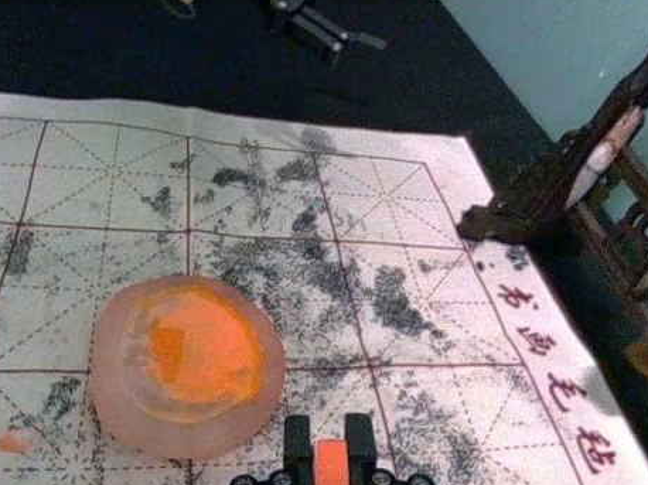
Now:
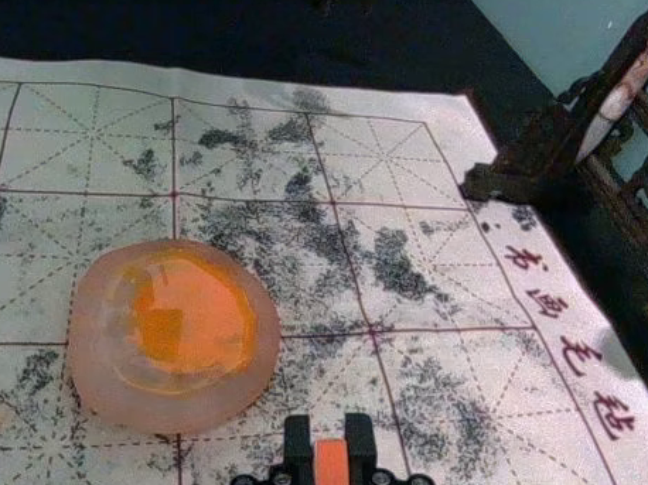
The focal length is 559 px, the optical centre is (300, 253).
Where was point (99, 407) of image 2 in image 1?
[118, 433]
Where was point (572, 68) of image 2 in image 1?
[567, 113]
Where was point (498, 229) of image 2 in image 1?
[492, 268]
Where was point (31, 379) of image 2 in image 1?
[56, 405]
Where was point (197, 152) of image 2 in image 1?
[210, 189]
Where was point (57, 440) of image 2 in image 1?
[79, 462]
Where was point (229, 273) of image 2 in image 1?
[239, 308]
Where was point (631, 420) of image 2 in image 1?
[612, 455]
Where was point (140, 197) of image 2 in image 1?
[157, 233]
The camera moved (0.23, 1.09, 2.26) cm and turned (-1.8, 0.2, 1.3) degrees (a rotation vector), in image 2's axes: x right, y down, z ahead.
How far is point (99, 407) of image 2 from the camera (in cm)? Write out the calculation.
Same point in image 1: (118, 433)
Lens distortion: small
Corrected for the turn = (118, 433) rotated by (1.8, -0.2, -1.3) degrees = (122, 418)
Parallax in x = 122 - 99 = 23 px
Pixels from centre = 122 - 300 = -178 px
Depth = (focal length * move right - pixels from centre * move ahead) / parallax = (559 * 0.23 - (-178) * 2.26) / 23 = (128.57 - (-402.28)) / 23 = 530.85 / 23 = 23.1 cm
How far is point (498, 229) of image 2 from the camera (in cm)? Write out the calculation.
Same point in image 1: (492, 268)
Lens distortion: small
Corrected for the turn = (492, 268) rotated by (1.8, -0.2, -1.3) degrees = (490, 246)
Parallax in y = 246 - 229 = 17 px
Pixels from centre = 246 - 253 = -7 px
Depth = (focal length * move down - pixels from centre * move ahead) / parallax = (559 * 1.09 - (-7) * 2.26) / 17 = (609.31 - (-15.82)) / 17 = 625.13 / 17 = 36.8 cm
